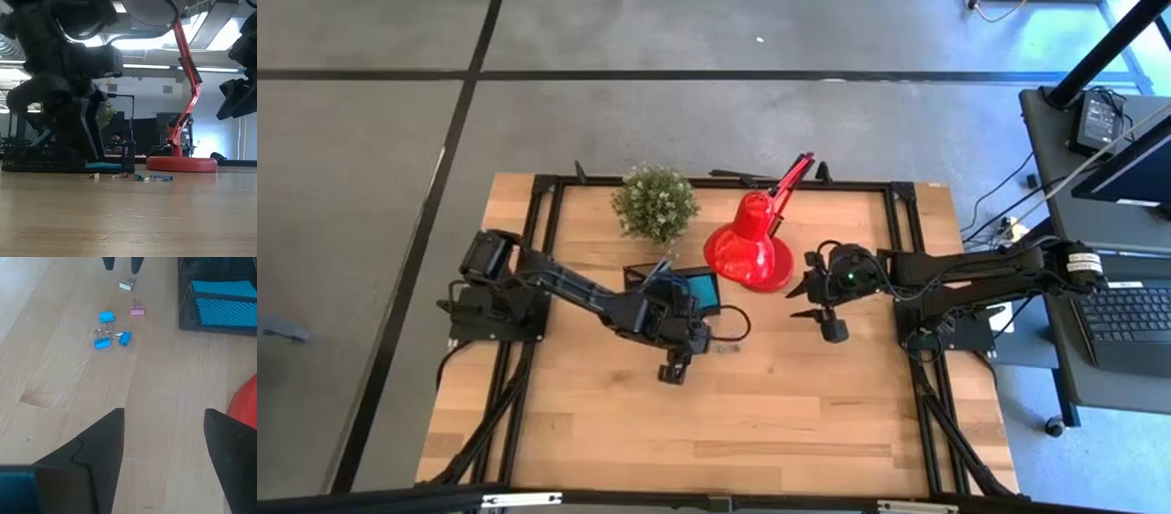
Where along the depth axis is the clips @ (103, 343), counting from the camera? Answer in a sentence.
The distance from the camera to the clips @ (103, 343) is 24.3cm.
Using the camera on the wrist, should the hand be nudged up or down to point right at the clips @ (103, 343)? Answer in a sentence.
To aim directly at the clips @ (103, 343), the end effector must shift, in its own camera frame, up.
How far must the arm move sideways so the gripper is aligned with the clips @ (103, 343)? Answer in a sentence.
With respect to the gripper tips, the lateral displacement of the clips @ (103, 343) is 4.6cm left.
